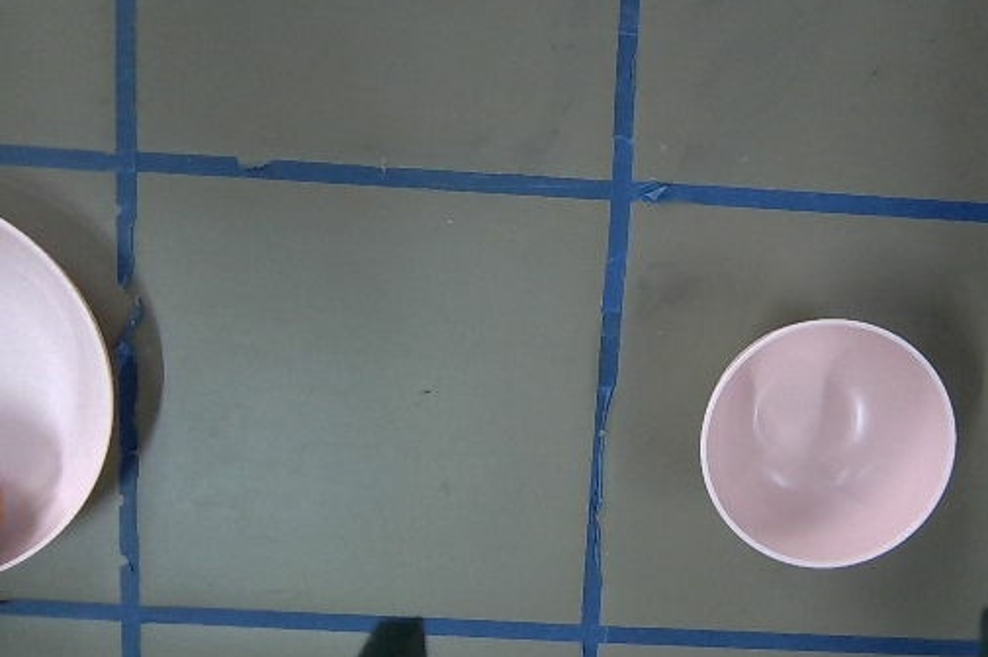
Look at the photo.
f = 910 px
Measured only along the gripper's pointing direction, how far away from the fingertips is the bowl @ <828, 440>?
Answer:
Approx. 31.2 centimetres
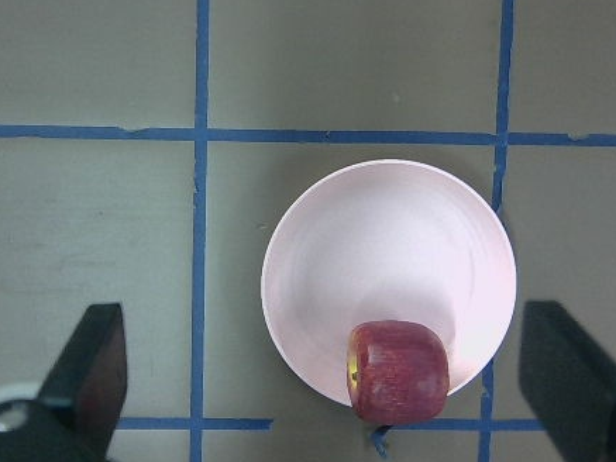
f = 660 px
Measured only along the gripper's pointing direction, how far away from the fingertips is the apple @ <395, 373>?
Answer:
Approx. 27.4 centimetres
